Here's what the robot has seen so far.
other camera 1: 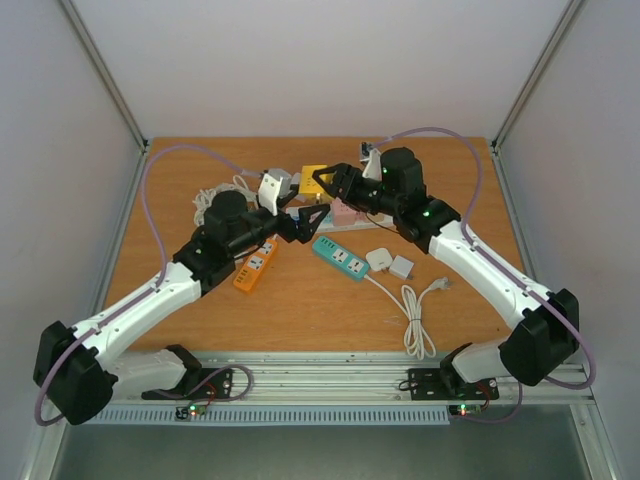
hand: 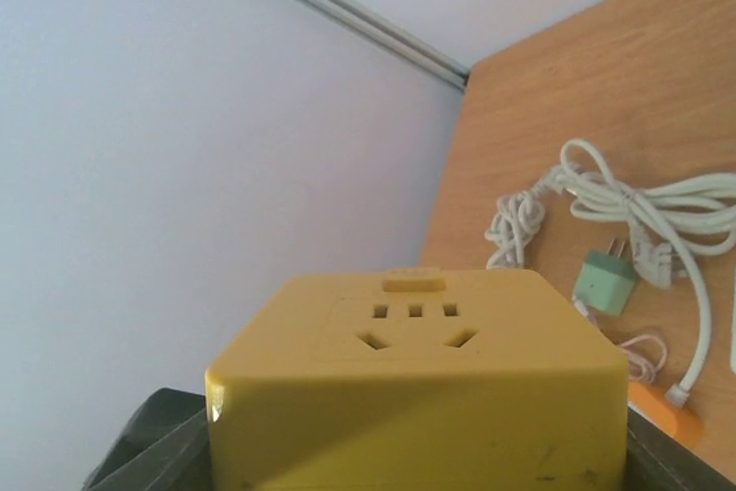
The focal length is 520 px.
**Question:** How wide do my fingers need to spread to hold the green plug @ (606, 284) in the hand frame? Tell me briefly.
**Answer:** The width across the green plug @ (606, 284) in the hand frame works out to 4.4cm.

